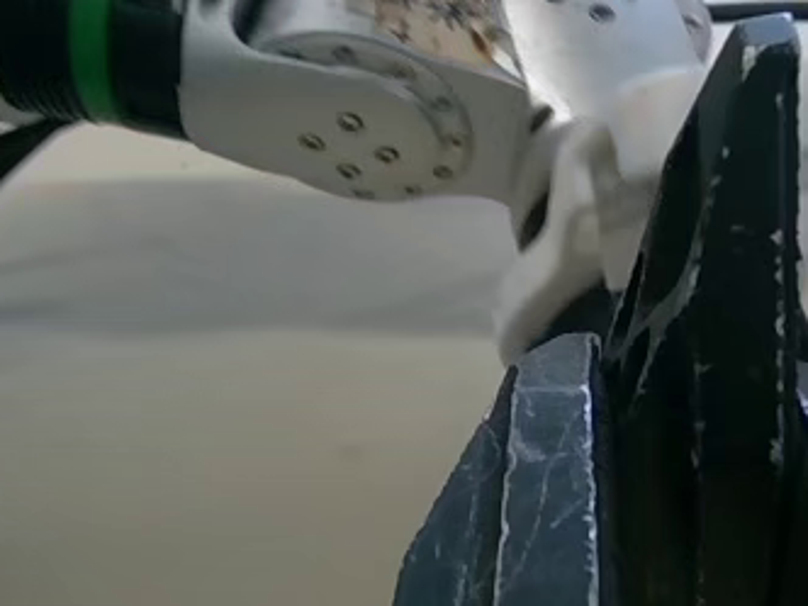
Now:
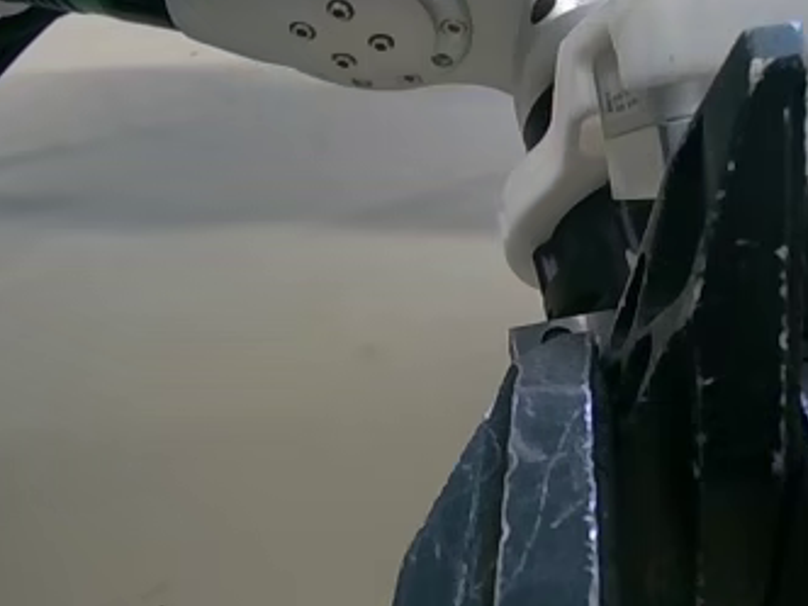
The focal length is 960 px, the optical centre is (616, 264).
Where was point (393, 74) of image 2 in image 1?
[394, 185]
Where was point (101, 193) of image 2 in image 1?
[91, 303]
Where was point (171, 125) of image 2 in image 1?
[163, 237]
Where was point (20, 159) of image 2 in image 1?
[12, 270]
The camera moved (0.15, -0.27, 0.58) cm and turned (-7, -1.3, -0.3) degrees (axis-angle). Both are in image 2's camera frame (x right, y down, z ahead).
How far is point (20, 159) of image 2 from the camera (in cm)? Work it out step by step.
In image 1: (12, 270)
Lens distortion: too large to triangulate
Depth by eye: about 24.8 cm
